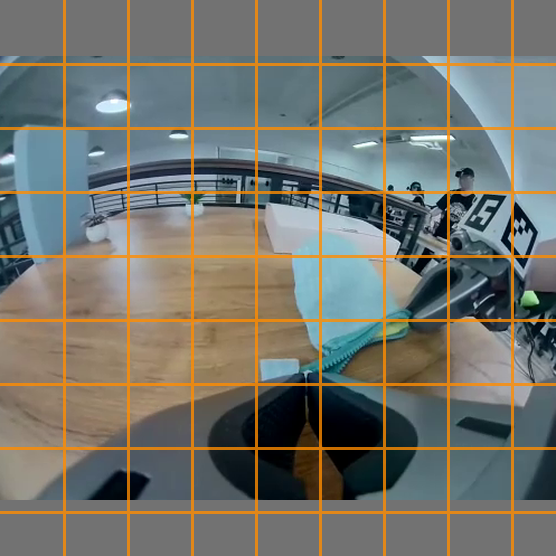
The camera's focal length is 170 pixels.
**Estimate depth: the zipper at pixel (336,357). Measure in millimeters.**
131 mm.

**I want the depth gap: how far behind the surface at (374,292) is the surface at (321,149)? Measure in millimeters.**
Estimated 4624 mm.

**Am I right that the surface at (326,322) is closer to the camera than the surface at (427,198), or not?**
Yes

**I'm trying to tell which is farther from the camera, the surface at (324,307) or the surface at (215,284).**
The surface at (215,284) is more distant.

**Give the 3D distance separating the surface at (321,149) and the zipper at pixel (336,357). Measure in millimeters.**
Somewhere around 6549 mm.

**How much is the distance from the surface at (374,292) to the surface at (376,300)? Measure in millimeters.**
They're about 11 mm apart.

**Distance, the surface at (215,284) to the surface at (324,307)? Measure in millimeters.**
They're about 144 mm apart.

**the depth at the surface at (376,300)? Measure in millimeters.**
Approximately 182 mm.

